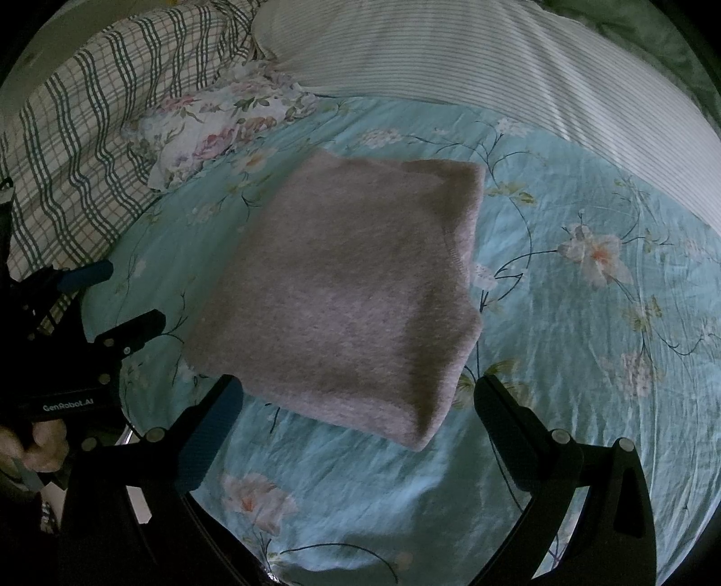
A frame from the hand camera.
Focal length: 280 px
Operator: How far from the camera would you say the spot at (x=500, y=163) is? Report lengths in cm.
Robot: 34.2
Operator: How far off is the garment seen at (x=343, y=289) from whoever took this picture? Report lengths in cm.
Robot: 21.1
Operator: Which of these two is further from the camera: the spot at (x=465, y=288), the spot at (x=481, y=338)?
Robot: spot at (x=481, y=338)
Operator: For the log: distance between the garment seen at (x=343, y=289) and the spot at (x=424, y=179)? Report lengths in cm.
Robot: 16.4
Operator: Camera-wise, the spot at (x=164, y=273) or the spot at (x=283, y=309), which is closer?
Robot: spot at (x=283, y=309)
